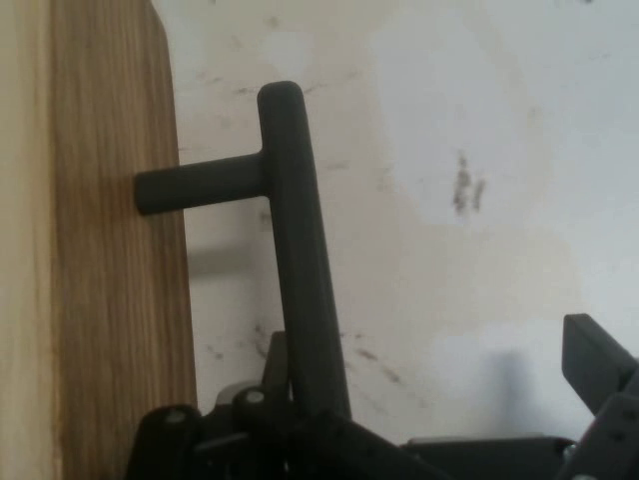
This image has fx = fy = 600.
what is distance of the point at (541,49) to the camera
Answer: 26.4 cm or so.
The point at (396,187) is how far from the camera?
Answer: I'd estimate 25.3 cm.
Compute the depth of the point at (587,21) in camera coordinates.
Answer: Approximately 26.6 cm.
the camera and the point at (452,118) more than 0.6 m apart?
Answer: no
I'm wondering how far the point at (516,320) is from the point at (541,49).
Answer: ~11.9 cm
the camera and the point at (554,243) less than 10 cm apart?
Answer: no
